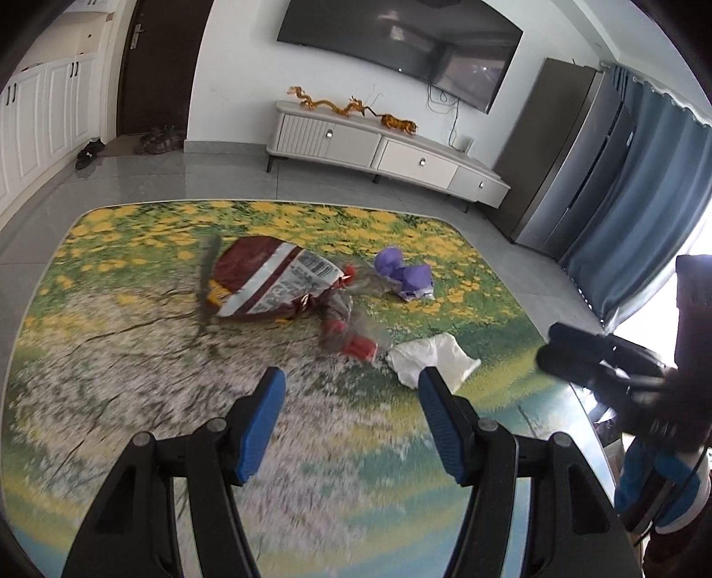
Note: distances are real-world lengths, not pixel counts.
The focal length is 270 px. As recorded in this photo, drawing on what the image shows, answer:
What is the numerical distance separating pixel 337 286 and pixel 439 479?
16.7cm

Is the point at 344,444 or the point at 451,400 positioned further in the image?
the point at 344,444

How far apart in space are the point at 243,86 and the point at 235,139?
382 millimetres

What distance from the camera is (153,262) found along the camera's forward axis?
20.7cm

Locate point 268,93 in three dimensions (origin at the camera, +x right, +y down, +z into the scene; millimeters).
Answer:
(-513, -1266, 1264)

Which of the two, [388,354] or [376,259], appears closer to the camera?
[388,354]

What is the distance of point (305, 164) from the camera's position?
5.449ft

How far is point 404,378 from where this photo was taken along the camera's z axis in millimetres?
200

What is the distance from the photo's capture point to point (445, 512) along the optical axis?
13.6cm

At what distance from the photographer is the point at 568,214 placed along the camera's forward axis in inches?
67.08

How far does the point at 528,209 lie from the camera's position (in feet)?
5.58

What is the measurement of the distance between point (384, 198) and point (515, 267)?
1.01 metres

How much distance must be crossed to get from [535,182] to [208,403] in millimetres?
2292

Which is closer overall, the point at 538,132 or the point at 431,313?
the point at 431,313

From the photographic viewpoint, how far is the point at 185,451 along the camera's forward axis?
0.06m

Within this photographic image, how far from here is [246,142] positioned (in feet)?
4.89

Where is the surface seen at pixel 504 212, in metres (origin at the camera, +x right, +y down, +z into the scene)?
(1.260, -0.722, 1.926)

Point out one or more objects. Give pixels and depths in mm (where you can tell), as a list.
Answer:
- purple wrapper (405,278): 250 mm
- small red wrapper (356,345): 176 mm
- dark red snack bag (267,282): 194 mm
- flower-printed bench (111,356)
